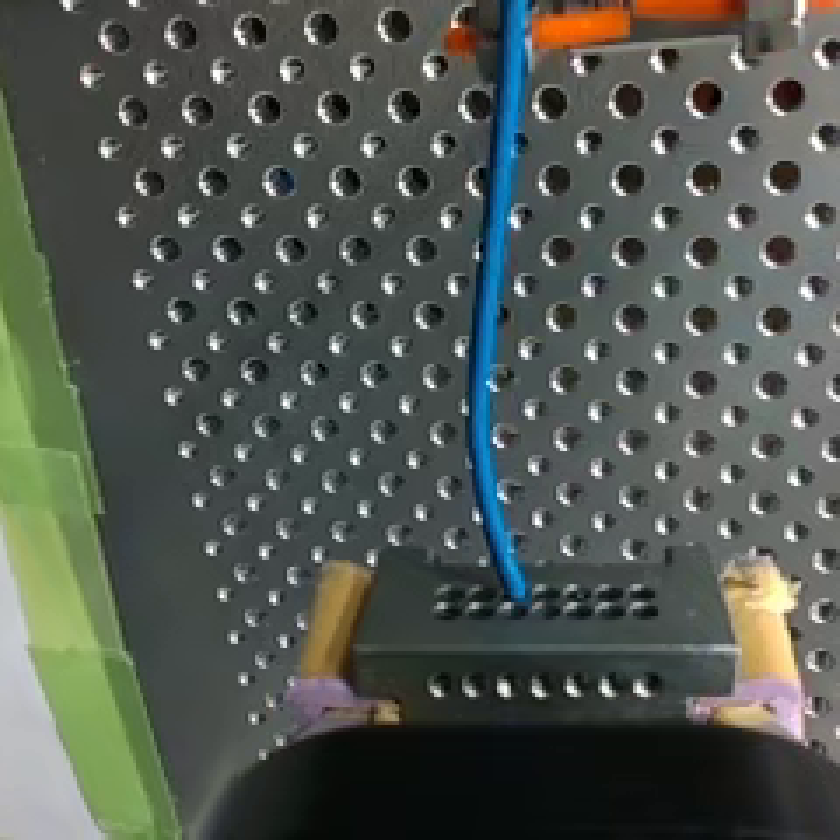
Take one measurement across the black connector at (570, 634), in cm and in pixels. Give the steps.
True span ≈ 4.1 cm
Edge pixels: (351, 637), (729, 632)
Span in the image = √((729 − 351)² + (637 − 632)²) = 378 px
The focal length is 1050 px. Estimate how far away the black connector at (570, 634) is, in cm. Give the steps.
Distance from the camera = focal length × true span ÷ span in the image = 1050 × 4.1 ÷ 378 = 11.4 cm
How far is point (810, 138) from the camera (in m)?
0.27
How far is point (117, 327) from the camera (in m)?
0.33
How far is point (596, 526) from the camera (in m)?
0.34
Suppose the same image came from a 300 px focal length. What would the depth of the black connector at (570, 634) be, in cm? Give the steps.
Distance from the camera = focal length × true span ÷ span in the image = 300 × 4.1 ÷ 378 = 3.3 cm
